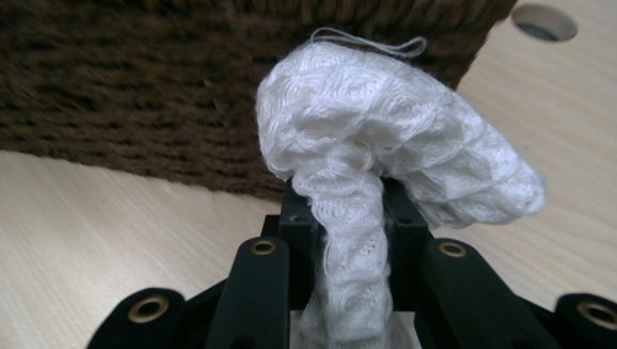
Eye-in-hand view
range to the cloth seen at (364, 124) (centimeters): 7.2
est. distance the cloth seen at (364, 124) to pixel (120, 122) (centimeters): 11.4
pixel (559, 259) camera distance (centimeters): 15.9
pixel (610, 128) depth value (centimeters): 20.0
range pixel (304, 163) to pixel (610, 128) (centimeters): 22.8
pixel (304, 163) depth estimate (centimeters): 8.3
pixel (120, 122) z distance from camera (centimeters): 13.5
